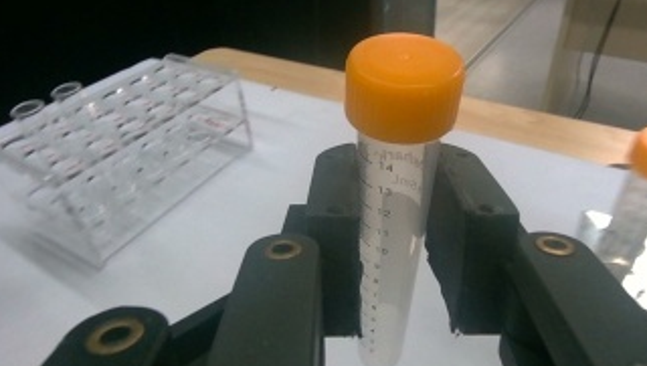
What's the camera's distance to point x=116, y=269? 0.295 m
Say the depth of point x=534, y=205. 0.300 m
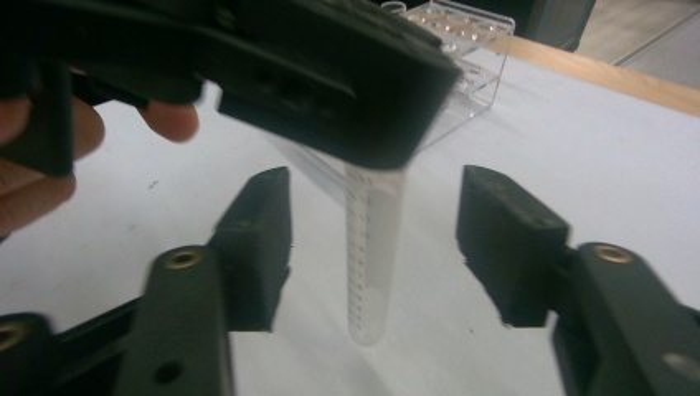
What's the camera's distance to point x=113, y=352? 0.061 m
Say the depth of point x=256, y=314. 0.080 m
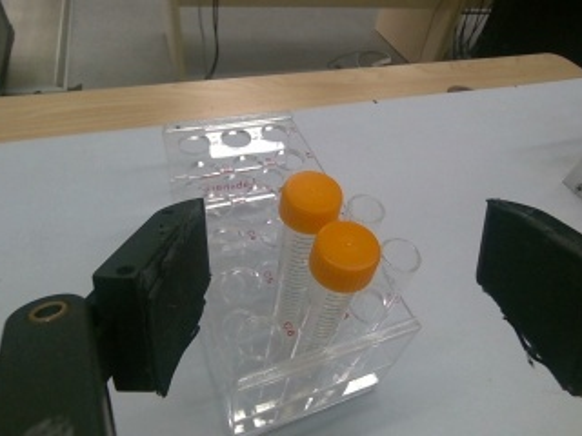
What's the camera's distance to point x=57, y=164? 0.298 m
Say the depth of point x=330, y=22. 2.213 m
